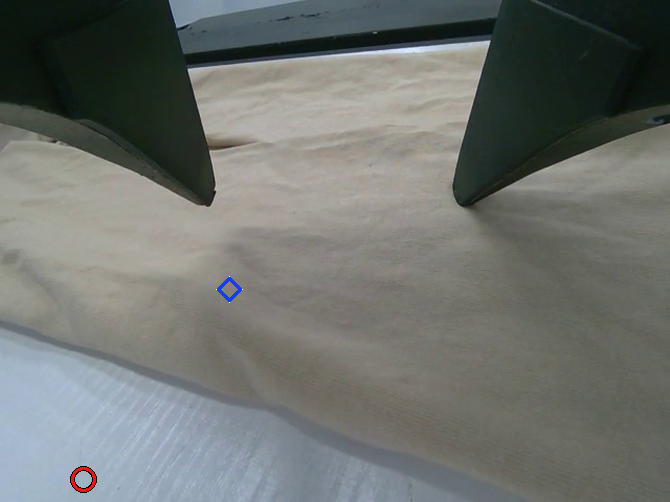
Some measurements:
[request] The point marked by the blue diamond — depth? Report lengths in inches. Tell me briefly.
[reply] About 5.8 in.
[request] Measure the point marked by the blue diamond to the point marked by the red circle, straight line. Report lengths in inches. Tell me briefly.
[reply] Around 2.7 in.
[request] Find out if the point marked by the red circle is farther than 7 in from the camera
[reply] No
